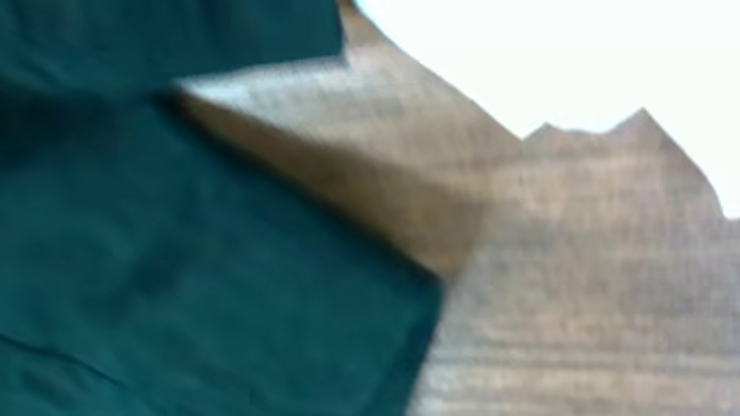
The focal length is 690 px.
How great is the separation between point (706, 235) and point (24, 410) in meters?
0.180

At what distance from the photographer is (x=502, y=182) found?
0.463ft

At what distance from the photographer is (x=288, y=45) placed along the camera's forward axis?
13.7 cm

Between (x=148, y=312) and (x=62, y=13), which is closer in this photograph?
(x=62, y=13)

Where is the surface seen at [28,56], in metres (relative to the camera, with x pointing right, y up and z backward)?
(-0.077, 0.035, -0.149)

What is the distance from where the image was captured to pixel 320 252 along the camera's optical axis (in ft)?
0.499

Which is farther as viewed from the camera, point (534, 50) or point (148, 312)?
point (148, 312)

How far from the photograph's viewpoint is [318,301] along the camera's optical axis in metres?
0.156

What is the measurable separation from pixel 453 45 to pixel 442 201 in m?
0.031

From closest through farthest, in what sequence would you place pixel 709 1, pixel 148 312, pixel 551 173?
pixel 709 1
pixel 551 173
pixel 148 312

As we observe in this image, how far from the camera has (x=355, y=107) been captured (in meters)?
0.140

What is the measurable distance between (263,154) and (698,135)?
0.079m

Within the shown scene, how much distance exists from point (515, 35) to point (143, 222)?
9.0 centimetres

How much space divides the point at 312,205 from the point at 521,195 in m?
0.042

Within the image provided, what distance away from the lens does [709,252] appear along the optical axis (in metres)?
0.138

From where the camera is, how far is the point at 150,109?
14.9 centimetres

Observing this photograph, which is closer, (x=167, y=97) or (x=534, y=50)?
(x=534, y=50)

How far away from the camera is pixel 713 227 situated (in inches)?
5.35

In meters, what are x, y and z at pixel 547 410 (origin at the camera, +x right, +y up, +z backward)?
(0.038, -0.045, -0.158)

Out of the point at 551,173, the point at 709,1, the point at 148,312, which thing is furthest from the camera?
the point at 148,312

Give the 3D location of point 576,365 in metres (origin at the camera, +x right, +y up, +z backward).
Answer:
(0.042, -0.033, -0.152)

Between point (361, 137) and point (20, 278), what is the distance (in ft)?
0.333

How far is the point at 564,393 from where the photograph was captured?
0.510ft
